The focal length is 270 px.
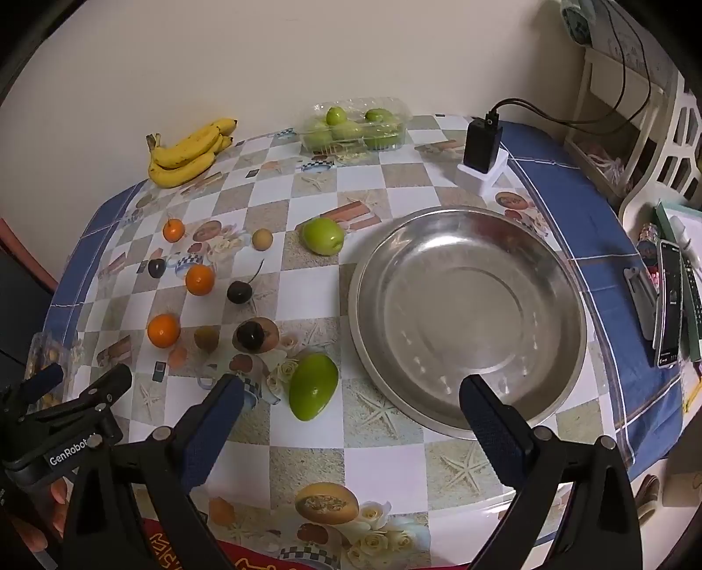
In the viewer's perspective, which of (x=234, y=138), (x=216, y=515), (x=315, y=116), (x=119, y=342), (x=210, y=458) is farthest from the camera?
(x=234, y=138)

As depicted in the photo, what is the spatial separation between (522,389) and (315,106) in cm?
54.9

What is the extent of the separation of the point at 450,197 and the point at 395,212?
0.084 metres

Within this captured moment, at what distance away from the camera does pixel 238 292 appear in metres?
0.268

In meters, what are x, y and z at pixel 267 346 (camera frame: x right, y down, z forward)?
(-0.081, 0.044, 0.255)

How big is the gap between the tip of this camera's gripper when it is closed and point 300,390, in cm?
8.8

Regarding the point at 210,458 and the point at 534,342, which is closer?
the point at 210,458

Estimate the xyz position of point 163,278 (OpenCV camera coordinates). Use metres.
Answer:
(-0.269, -0.034, 0.322)

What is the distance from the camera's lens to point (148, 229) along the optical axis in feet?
1.275

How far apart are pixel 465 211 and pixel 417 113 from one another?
348 mm

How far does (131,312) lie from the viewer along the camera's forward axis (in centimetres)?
30.2

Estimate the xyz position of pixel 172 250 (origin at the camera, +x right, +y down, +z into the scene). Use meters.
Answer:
(-0.274, -0.079, 0.347)

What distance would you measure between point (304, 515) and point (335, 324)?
0.183 metres

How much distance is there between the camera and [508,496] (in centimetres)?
15.5

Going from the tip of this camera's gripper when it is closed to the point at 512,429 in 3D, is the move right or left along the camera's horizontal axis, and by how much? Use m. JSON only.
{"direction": "right", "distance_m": 0.050}

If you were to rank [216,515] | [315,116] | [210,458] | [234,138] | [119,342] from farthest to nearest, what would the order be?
[234,138] → [315,116] → [119,342] → [216,515] → [210,458]

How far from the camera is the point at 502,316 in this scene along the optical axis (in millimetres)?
239

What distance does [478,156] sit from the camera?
0.932ft

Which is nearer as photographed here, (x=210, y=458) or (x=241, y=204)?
(x=210, y=458)

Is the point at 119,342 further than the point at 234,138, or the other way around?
the point at 234,138

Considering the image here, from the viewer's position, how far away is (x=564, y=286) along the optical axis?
21.6 cm

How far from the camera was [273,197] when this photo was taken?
1.182ft

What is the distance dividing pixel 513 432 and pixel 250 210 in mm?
390

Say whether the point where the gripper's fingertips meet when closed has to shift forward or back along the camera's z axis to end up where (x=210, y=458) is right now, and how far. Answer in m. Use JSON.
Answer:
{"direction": "back", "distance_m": 0.058}

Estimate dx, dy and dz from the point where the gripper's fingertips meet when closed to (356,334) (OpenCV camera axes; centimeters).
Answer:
(0.4, -1.0, 8.6)

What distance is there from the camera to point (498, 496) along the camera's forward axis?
0.517ft

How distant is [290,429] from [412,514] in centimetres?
13.0
